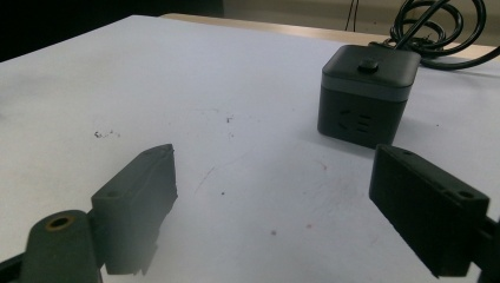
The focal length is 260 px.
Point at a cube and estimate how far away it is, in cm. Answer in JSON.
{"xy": [366, 97], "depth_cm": 17.4}
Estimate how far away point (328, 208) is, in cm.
16.2
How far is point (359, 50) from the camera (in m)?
0.202
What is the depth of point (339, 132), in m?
0.204
